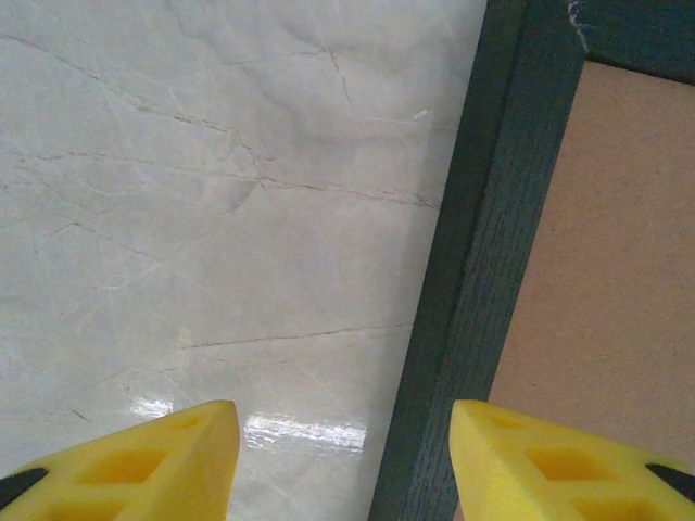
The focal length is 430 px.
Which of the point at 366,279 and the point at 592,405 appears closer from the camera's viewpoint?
the point at 366,279

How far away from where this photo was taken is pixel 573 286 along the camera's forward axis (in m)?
0.146

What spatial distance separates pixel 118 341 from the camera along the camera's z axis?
0.434 ft

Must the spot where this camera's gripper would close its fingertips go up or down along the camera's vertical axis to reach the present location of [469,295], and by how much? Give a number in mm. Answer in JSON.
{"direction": "up", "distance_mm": 26}

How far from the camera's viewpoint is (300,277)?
5.30 inches

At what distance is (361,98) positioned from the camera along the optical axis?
123 mm

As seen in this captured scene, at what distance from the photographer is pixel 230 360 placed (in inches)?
5.47

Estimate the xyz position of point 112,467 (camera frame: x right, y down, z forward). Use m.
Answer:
(-0.038, 0.034, 0.069)

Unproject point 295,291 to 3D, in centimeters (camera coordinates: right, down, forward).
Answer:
(-1.4, 0.9, 13.6)

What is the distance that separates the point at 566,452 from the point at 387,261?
0.078 meters

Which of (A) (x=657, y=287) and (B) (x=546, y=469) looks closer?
(B) (x=546, y=469)

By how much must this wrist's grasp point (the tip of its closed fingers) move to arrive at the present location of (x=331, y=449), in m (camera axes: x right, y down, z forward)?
(-0.004, 0.032, 0.060)

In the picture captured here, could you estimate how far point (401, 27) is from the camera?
0.393ft

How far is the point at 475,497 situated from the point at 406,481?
58 millimetres

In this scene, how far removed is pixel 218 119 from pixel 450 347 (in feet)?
0.301

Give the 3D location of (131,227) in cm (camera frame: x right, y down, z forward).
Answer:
(-6.1, -1.0, 12.4)

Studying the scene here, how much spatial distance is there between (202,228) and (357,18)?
2.92 inches

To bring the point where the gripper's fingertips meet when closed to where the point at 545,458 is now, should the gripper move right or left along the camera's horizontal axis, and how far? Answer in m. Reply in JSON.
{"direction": "right", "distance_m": 0.033}

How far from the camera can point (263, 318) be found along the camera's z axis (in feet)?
0.449

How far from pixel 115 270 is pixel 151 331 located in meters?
0.022

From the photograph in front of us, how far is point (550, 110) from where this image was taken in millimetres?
111

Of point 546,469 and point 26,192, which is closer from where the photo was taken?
point 546,469

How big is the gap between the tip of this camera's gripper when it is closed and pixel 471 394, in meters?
0.050

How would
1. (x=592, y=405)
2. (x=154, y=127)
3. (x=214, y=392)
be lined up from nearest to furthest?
(x=154, y=127) < (x=214, y=392) < (x=592, y=405)

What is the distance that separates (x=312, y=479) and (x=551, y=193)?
0.423ft

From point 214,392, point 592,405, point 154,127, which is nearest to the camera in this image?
point 154,127

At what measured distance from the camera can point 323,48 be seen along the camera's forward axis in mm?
119
